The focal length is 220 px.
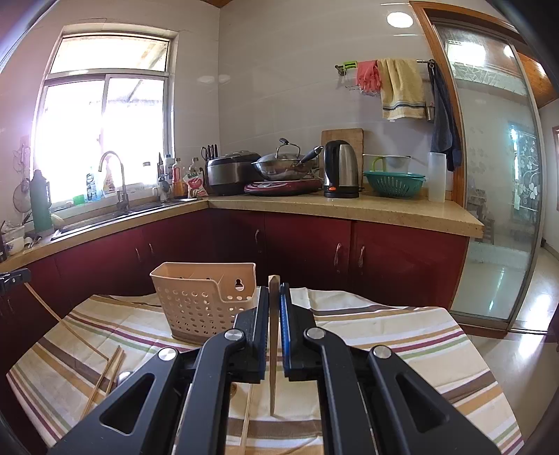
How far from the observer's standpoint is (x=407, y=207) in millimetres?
587

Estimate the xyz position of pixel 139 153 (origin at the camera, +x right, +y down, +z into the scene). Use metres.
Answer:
(-0.963, -0.626, 1.235)

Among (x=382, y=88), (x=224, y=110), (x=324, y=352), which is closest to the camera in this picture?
(x=324, y=352)

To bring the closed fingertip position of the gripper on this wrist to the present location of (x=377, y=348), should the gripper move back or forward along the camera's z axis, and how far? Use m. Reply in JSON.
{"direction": "back", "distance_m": 0.063}

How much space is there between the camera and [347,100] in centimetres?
96.8

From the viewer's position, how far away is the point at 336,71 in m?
0.93

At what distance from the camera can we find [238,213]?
36.15 inches

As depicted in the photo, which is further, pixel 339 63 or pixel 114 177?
pixel 114 177

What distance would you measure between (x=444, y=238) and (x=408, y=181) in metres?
0.34

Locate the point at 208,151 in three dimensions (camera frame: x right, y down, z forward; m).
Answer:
(-0.420, -0.580, 1.277)

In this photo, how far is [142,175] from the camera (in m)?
1.27

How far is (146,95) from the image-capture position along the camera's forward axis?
1161 millimetres

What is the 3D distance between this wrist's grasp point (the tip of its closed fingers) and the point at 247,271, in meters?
0.24

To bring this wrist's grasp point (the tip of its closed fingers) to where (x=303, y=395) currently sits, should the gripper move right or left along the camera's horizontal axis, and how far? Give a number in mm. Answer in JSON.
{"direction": "right", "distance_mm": 43}

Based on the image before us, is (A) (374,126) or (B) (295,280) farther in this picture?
(A) (374,126)

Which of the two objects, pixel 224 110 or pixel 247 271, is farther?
pixel 224 110

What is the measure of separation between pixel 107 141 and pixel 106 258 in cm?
95.9

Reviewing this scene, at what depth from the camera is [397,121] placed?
33.15 inches

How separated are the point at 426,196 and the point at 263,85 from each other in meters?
1.29

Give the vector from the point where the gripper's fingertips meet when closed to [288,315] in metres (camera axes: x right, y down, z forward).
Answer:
(0.006, -0.002, -0.035)

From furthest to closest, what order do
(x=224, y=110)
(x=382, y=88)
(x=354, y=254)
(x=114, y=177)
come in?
1. (x=224, y=110)
2. (x=114, y=177)
3. (x=382, y=88)
4. (x=354, y=254)

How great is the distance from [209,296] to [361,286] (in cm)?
52.0

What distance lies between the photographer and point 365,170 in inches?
33.69

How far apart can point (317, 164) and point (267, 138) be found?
49.0 centimetres

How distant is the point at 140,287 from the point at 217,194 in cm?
67.0

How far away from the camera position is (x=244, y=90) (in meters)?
1.37

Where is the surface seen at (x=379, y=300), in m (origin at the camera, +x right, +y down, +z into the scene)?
(0.353, 0.199, 0.627)
